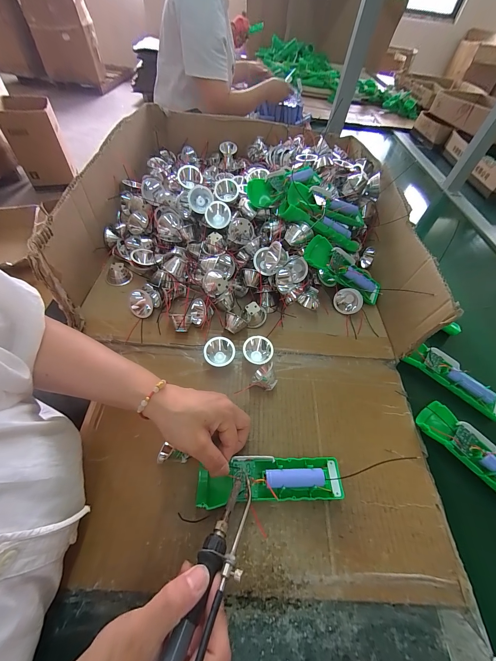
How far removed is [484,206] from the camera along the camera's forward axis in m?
0.713

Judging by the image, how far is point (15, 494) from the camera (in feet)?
0.616

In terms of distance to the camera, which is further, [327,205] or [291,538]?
[327,205]

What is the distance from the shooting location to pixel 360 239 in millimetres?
501

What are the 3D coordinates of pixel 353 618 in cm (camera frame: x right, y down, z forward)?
(9.8, 27.0, 23.9)

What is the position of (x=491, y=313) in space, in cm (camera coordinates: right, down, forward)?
(125.3, -8.7, 131.4)

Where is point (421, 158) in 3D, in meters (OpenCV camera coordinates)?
(0.626, -0.619, 0.919)

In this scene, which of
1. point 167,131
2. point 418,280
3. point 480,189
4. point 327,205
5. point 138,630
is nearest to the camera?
point 138,630

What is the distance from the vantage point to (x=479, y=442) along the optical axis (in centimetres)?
32.0

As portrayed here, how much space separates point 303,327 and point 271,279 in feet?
0.314

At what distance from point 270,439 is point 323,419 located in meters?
0.078

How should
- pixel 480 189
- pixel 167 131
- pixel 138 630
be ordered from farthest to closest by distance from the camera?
1. pixel 480 189
2. pixel 167 131
3. pixel 138 630

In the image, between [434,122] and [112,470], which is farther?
[434,122]

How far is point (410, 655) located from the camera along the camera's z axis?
226mm

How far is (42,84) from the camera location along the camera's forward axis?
4.892 ft

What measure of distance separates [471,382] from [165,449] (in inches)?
16.82

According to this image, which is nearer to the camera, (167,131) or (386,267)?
(386,267)

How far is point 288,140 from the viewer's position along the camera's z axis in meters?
0.557

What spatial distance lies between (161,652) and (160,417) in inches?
5.96

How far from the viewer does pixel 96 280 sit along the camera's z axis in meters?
0.417

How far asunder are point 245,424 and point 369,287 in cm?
30.8

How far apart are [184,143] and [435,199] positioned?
2.452 feet

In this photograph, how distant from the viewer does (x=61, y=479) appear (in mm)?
224
